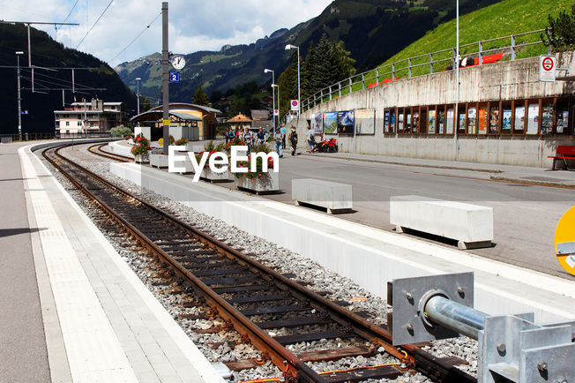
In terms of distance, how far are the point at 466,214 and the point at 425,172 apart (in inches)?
691

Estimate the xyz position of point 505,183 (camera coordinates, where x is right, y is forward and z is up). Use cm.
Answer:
(722, 2244, 28)

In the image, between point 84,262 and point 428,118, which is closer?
point 84,262

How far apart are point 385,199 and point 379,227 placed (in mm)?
5158

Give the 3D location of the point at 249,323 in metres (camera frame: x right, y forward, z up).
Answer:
(-0.37, 6.88, -1.30)

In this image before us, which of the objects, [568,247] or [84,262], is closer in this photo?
[568,247]

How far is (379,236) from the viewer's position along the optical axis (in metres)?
11.1

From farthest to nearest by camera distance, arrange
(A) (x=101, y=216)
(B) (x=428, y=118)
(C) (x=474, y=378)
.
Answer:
1. (B) (x=428, y=118)
2. (A) (x=101, y=216)
3. (C) (x=474, y=378)

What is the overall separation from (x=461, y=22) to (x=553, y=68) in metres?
47.1

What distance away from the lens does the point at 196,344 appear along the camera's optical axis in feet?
21.5

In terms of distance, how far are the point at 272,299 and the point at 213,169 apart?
16.3m

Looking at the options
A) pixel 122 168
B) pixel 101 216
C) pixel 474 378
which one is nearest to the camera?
pixel 474 378

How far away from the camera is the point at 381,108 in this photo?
4176 centimetres

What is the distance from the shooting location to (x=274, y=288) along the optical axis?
29.0ft

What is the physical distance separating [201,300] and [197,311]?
17.9 inches

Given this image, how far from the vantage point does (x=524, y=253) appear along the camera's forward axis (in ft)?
32.7

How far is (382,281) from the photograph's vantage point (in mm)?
8637

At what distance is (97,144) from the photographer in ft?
244

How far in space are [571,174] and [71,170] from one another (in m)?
22.1

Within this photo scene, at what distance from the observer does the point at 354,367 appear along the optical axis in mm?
5925

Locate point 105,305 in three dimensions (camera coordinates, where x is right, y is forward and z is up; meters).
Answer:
(-1.95, 7.50, -1.22)

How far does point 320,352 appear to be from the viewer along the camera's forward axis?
6241 millimetres
